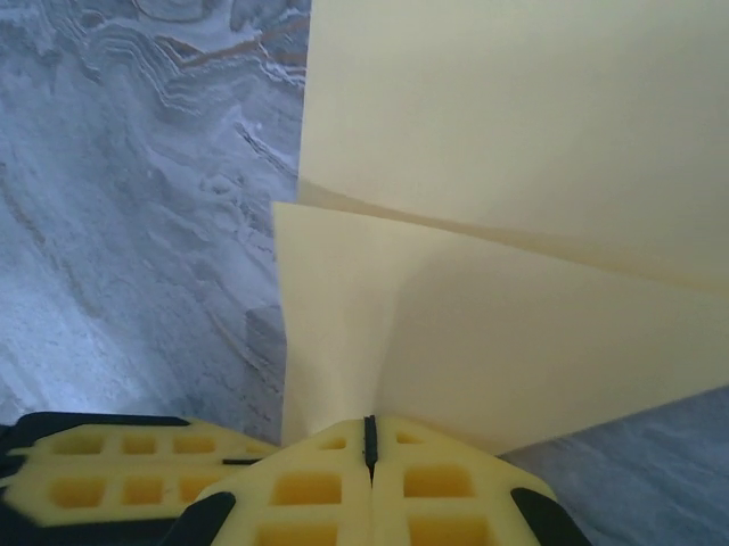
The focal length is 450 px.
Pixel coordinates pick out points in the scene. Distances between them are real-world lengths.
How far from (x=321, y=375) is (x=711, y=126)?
8.7cm

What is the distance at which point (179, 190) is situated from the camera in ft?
0.433

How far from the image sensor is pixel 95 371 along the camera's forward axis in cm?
19.1

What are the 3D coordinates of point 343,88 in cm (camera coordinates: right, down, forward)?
(-0.5, -3.8, 9.2)

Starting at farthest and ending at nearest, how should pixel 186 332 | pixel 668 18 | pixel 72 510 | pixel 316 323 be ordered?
1. pixel 186 332
2. pixel 316 323
3. pixel 72 510
4. pixel 668 18

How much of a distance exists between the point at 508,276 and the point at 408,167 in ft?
0.092

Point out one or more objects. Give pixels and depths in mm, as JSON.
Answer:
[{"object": "paper", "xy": [513, 171], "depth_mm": 74}]

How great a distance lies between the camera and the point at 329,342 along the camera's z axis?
10.4cm

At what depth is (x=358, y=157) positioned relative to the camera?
0.092 m

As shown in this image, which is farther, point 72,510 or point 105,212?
point 105,212

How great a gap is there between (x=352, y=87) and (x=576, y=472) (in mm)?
84

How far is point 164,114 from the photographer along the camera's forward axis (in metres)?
0.130

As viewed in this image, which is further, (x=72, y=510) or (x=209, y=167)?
(x=209, y=167)

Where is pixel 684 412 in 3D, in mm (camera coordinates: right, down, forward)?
(47, 21, 65)

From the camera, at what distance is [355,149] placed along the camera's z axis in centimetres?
9.2

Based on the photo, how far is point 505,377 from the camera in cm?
8.0

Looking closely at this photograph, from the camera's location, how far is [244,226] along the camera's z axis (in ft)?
0.384
